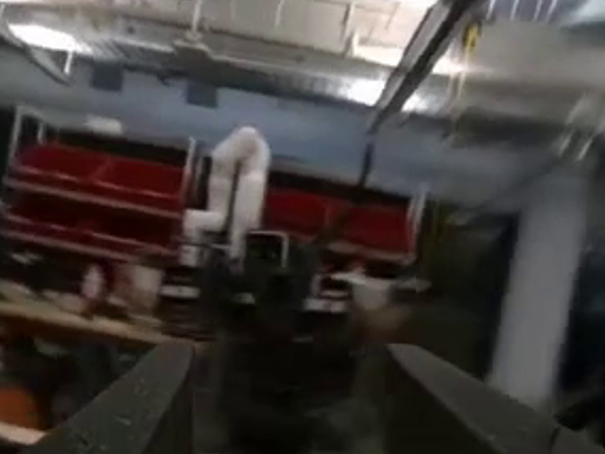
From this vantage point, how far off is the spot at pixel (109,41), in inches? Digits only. 164.6
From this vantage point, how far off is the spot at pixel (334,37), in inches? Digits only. 161.6
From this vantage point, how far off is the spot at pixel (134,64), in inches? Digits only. 165.4
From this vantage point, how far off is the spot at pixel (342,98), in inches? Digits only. 172.1
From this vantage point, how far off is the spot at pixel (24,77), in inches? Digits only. 161.9
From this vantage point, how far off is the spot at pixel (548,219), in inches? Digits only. 153.3
